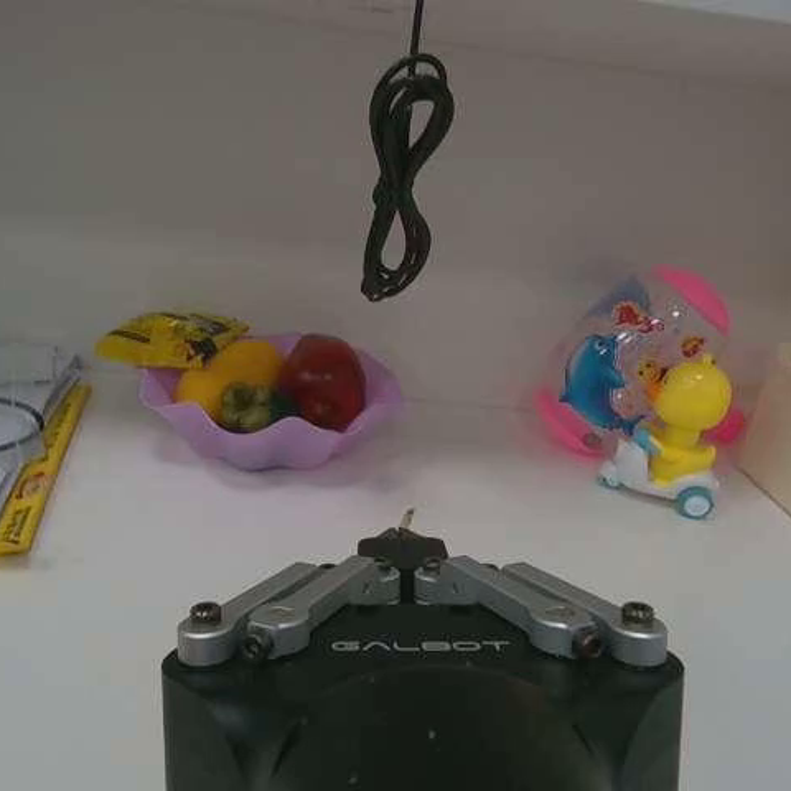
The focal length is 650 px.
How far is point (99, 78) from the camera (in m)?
0.534
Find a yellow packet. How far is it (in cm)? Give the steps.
Pixel: (152, 338)
Edges: (101, 341), (233, 341)
Size in pixels = 233 - 101 = 132 px
Actual size ≈ 10.6 cm
Distance from the camera = focal length × actual size / size in pixels = 650 × 10.6 / 132 = 52.2 cm
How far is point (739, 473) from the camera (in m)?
0.591
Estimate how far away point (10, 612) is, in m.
0.327
